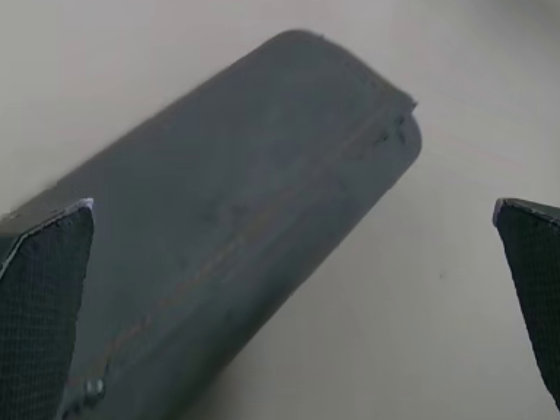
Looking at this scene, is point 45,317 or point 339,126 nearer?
point 45,317

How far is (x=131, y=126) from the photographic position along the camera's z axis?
164 millimetres

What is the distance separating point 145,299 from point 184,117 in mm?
50

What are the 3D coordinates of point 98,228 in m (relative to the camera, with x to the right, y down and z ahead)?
(-0.036, 0.003, 0.111)

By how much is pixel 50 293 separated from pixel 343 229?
0.074m

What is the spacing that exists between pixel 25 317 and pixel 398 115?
10.1 centimetres

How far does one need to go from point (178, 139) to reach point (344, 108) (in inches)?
1.62

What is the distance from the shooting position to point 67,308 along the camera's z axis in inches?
3.59

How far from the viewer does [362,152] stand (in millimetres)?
135

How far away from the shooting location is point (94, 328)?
0.317 ft

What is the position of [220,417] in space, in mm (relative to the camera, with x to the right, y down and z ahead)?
(-13, 44, 126)

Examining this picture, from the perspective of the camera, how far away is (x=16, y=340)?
69mm

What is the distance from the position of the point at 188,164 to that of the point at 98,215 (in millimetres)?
22

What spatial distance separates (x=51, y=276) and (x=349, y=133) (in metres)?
0.078

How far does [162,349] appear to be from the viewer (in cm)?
10.1

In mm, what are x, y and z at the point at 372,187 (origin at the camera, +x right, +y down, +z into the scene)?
(22, -6, 140)

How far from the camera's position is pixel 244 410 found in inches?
5.02

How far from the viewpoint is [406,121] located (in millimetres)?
144

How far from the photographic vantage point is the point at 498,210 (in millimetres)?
102
